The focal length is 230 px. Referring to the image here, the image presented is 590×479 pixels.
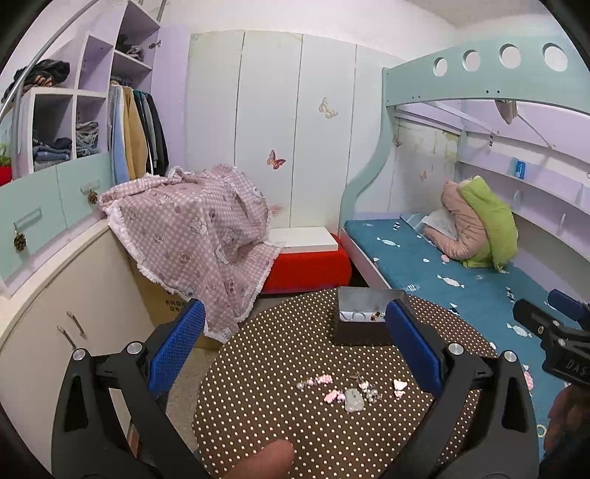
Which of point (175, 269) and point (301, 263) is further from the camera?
point (301, 263)

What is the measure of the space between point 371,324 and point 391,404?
0.473 feet

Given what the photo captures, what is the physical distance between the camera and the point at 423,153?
5.162ft

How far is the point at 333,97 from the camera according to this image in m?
1.33

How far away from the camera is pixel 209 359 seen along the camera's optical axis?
1.02 metres

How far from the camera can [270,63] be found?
116.7cm

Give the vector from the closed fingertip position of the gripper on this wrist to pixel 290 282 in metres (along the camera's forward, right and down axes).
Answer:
(1.323, -0.030, 0.256)

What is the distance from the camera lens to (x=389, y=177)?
1628 mm

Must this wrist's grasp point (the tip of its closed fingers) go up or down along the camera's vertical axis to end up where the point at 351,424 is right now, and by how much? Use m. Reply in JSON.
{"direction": "down", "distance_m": 0.227}

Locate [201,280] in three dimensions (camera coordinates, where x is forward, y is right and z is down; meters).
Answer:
(0.853, -0.379, 0.176)

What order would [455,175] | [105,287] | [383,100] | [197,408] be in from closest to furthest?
1. [197,408]
2. [105,287]
3. [383,100]
4. [455,175]

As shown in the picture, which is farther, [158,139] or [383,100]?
[383,100]

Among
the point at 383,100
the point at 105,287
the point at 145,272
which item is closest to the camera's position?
the point at 105,287

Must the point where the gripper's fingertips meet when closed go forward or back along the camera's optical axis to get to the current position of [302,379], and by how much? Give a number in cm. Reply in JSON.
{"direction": "forward", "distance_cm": 17.6}

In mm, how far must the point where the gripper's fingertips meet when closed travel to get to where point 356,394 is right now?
264

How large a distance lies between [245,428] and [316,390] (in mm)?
124

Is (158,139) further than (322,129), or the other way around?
(322,129)

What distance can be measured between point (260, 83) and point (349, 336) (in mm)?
1498

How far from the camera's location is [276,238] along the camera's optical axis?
1.51m

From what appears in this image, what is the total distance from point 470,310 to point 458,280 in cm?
25.8

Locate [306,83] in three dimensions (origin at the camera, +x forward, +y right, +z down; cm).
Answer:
(126.6, 7.3, -103.4)

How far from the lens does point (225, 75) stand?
1.15 metres

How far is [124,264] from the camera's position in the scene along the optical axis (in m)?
0.79

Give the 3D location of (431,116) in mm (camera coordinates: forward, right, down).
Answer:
(1402, 1109, -986)

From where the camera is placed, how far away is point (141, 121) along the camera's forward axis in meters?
0.88

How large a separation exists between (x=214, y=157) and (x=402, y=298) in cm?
139.8

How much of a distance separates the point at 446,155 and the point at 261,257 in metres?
1.78
